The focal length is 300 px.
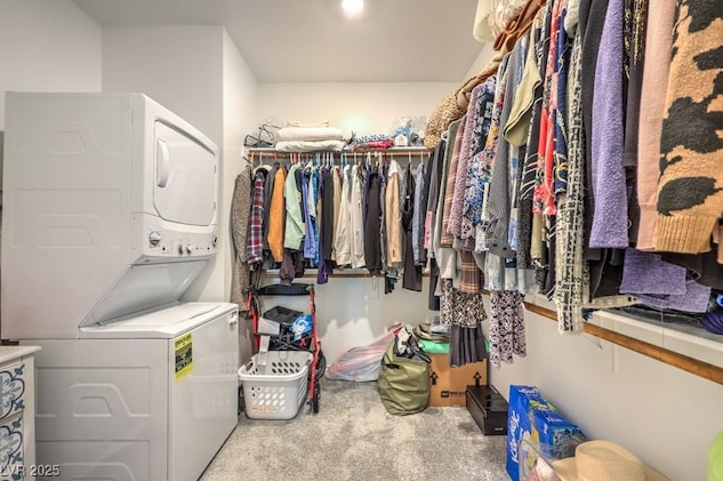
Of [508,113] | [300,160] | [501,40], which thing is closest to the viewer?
[508,113]

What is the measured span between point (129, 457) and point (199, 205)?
1.20 m

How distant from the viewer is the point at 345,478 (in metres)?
1.50

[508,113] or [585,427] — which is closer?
[508,113]

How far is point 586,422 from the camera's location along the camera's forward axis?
4.16 feet

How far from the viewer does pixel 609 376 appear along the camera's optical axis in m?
1.17

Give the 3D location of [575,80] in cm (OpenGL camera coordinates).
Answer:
(44, 33, -62)

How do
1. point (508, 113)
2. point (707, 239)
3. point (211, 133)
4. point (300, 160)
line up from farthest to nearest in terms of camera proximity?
point (300, 160) > point (211, 133) > point (508, 113) > point (707, 239)

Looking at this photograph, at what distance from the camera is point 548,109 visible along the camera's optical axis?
684 millimetres

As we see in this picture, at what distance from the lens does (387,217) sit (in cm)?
219

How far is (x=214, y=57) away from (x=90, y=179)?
1270 mm

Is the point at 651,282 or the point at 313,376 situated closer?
the point at 651,282

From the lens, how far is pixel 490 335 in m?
1.25

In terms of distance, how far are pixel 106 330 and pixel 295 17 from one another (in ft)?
6.76

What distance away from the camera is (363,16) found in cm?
197

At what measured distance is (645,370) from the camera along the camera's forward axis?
3.33 ft

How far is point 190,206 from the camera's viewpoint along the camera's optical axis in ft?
5.32

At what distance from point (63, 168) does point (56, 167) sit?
0.09 feet

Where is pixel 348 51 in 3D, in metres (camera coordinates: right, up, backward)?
(-0.10, 1.46, -2.33)

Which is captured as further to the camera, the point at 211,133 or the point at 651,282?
the point at 211,133

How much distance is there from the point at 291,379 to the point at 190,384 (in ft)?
2.15

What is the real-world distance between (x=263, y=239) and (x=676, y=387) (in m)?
2.19

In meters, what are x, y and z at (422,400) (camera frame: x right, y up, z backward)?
(0.41, -1.09, -2.06)
